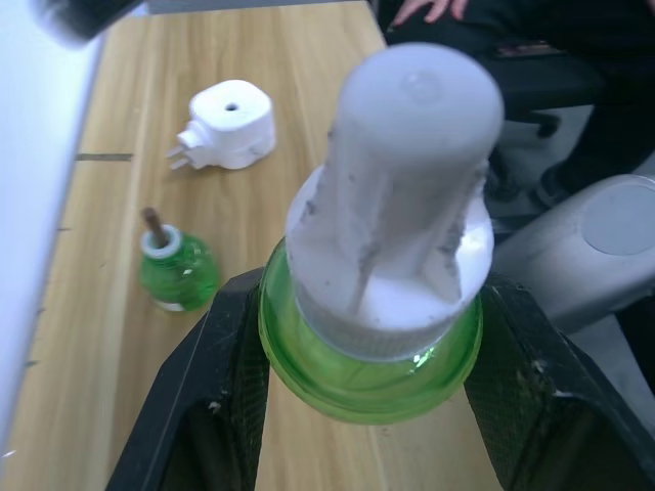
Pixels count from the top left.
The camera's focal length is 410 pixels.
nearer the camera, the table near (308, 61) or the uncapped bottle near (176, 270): The uncapped bottle
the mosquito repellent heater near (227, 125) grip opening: 66 mm
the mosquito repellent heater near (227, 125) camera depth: 299 mm
